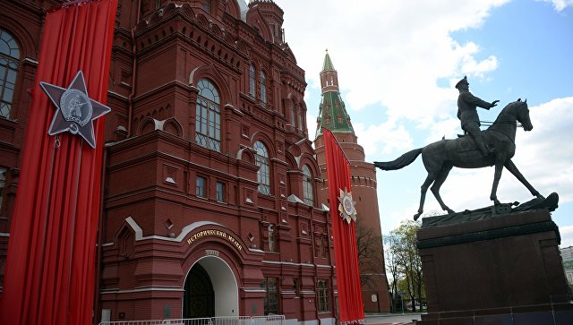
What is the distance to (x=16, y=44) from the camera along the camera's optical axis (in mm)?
18922

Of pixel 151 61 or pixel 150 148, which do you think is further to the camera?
pixel 151 61

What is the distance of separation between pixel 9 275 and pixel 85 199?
9.33 feet

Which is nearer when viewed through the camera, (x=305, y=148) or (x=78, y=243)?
(x=78, y=243)

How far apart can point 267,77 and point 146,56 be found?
37.4ft

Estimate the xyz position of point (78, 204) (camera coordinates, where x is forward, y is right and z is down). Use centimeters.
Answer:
(1349, -618, 125)

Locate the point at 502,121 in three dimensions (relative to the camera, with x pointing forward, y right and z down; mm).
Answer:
(12711, 6052, -1153)

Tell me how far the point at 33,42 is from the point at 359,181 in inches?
2067

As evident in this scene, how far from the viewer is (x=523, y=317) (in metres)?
9.98

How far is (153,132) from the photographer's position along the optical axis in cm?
1902

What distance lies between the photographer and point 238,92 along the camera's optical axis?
2589 centimetres

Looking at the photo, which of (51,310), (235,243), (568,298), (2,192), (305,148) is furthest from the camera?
(305,148)

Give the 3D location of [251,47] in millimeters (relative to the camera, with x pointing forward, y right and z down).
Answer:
(31703, -2469, -8063)

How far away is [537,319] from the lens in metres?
9.86

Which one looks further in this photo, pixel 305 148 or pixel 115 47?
pixel 305 148

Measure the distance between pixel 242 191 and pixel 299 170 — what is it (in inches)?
403

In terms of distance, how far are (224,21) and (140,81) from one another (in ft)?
28.9

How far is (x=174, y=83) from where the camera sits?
21.1 m

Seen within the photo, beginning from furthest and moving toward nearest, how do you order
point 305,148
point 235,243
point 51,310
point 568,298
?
1. point 305,148
2. point 235,243
3. point 51,310
4. point 568,298

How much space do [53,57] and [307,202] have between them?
2215cm

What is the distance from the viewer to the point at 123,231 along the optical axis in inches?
735

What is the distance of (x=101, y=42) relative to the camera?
15.5 metres

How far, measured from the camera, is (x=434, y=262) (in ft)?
38.1
